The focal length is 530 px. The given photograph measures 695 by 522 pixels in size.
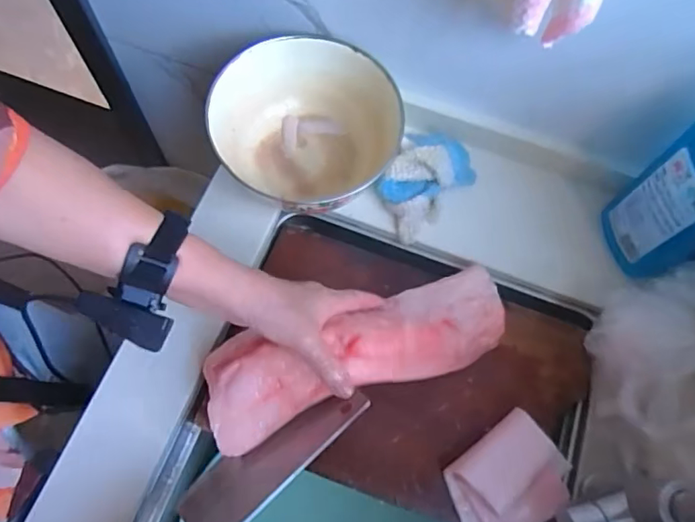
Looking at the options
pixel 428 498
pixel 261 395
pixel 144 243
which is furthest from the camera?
pixel 428 498

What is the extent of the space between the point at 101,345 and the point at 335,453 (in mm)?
422

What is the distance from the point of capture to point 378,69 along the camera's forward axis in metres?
0.579

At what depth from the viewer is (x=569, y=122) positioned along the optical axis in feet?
1.933

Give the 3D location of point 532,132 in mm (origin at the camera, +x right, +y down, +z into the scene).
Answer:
(216, -149, 619)

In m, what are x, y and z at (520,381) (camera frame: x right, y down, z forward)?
(0.184, 0.127, 0.563)

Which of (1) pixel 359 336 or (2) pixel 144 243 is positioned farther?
(1) pixel 359 336

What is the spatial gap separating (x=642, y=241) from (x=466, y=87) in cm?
24.8

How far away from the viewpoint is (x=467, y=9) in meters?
0.499

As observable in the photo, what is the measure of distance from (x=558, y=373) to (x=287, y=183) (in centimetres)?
36.7

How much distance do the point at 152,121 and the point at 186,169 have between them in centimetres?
12.1

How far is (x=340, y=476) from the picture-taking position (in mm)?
530

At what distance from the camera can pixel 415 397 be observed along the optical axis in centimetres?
55.0

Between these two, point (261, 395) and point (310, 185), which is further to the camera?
point (310, 185)

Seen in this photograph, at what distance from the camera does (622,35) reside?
1.572 feet

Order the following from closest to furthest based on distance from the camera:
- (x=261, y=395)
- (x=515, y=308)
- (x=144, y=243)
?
(x=144, y=243) → (x=261, y=395) → (x=515, y=308)

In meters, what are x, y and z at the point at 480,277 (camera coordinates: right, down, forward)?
(0.141, 0.017, 0.562)

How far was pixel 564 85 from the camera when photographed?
1.807 feet

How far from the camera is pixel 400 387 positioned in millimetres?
552

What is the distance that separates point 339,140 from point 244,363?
0.292 m

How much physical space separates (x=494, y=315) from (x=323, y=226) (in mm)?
214

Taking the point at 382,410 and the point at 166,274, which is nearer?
the point at 166,274

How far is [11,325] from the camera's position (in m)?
0.598
